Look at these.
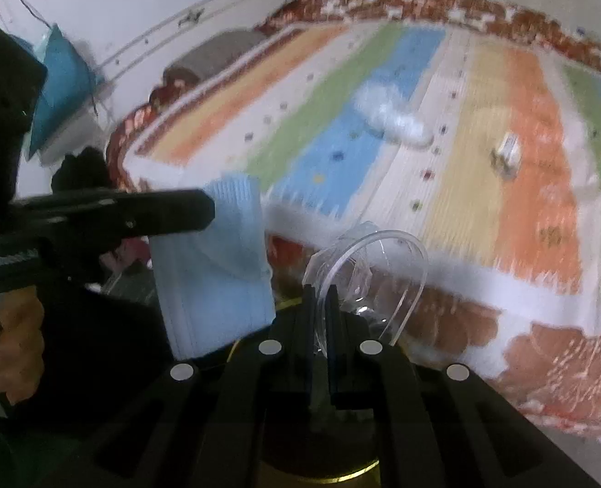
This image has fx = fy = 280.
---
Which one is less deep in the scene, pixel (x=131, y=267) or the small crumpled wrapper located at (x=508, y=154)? The small crumpled wrapper located at (x=508, y=154)
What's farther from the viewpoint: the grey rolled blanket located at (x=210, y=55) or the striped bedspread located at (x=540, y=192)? The grey rolled blanket
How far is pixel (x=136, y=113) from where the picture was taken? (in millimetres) 733 mm
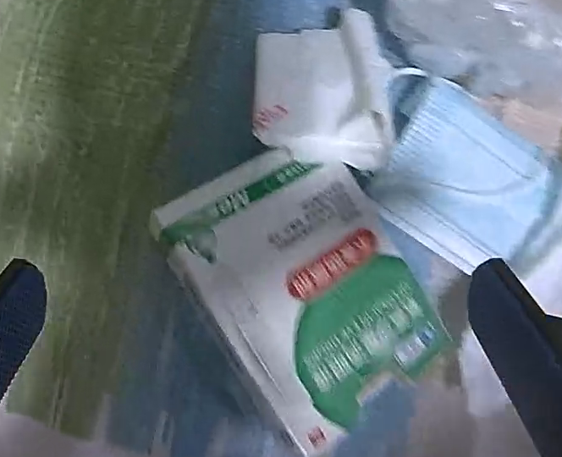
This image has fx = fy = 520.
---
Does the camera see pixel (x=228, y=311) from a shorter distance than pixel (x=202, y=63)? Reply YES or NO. YES
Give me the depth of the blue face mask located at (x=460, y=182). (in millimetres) 207 mm
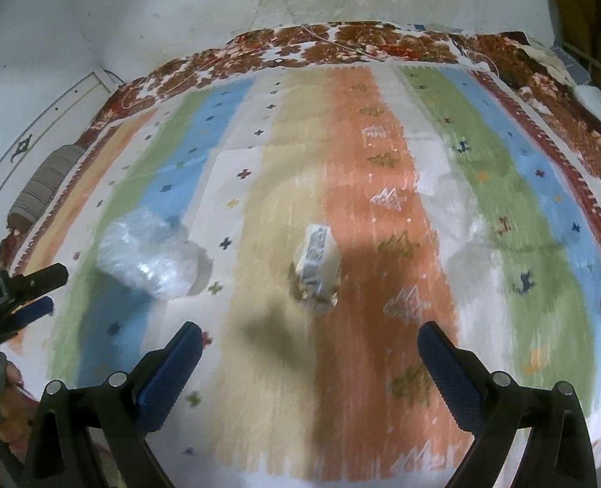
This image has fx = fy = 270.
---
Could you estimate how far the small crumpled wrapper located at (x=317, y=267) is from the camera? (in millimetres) 240 mm
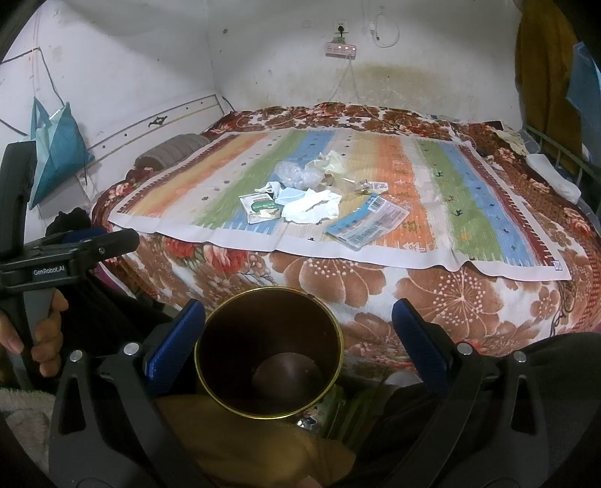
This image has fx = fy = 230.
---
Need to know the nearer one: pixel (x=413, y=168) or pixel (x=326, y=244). Pixel (x=326, y=244)
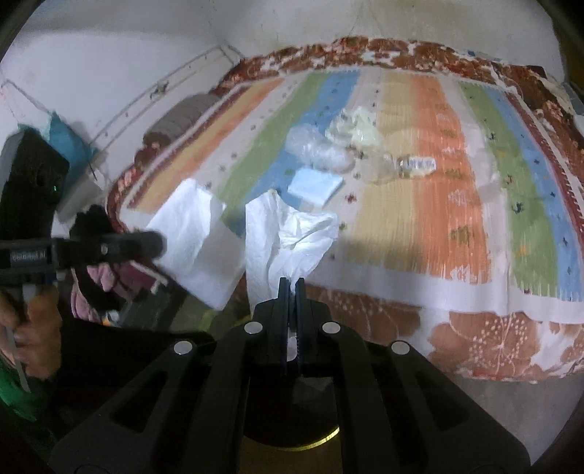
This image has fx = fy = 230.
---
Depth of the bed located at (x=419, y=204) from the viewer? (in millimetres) 317 mm
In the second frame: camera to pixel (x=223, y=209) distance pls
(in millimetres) 172 mm
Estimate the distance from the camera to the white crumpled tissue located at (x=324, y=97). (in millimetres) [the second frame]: 189 mm
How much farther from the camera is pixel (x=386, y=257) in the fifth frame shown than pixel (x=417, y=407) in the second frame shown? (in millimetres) 81 mm
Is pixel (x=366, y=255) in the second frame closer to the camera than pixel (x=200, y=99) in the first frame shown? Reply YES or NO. YES
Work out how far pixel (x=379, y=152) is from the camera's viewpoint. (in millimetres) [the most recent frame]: 405 mm
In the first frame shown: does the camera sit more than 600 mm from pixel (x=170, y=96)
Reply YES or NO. YES
